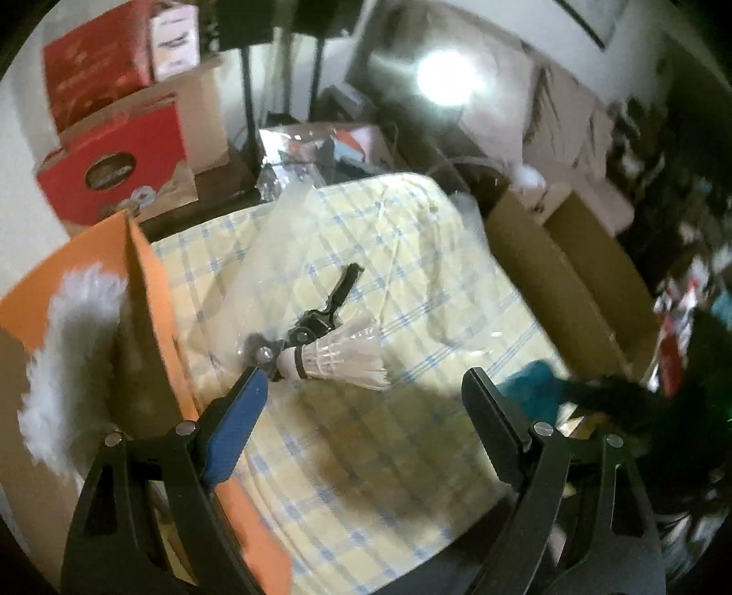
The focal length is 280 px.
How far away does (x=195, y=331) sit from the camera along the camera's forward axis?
8.76 inches

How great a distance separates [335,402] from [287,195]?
0.650 feet

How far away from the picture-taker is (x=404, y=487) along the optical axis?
192 millimetres

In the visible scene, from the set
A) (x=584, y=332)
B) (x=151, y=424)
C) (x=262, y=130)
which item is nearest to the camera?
(x=151, y=424)

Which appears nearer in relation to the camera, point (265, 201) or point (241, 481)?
point (241, 481)

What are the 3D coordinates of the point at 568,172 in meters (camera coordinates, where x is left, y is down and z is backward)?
(-1.115, -0.660, -1.131)

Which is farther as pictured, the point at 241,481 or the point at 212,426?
the point at 241,481

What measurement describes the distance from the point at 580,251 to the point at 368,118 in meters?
0.693

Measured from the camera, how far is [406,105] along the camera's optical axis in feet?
2.063

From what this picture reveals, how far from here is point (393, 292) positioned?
28.4 centimetres

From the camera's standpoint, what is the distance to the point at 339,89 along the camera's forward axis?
0.791 m

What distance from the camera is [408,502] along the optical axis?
0.185 meters

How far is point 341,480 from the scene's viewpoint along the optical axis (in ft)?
0.616

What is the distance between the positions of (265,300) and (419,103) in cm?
64.2

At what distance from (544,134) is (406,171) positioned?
0.916m

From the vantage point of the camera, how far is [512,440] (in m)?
0.067

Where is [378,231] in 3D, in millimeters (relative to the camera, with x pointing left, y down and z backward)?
(-17, -73, -321)
